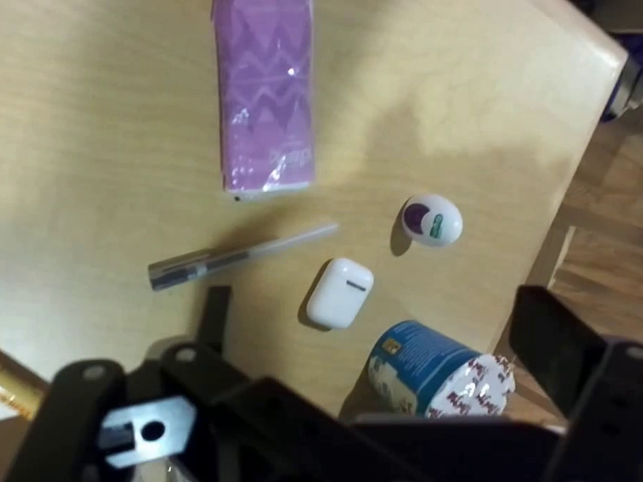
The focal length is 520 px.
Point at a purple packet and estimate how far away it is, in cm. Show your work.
Pixel: (267, 99)
Opposite edges: (219, 99), (312, 99)
Size in the image = 312 - 219 = 93 px
True size ≈ 5.5 cm
Depth = focal length × true size / size in the image = 520 × 5.5 / 93 = 30.8 cm
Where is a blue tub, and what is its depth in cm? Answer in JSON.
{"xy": [424, 367], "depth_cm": 39.0}
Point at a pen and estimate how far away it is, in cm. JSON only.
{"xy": [241, 258], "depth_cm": 34.0}
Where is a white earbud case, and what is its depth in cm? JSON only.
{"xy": [340, 292], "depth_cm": 37.8}
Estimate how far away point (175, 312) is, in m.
0.337
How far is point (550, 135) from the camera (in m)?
0.462
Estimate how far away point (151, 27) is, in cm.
27.2
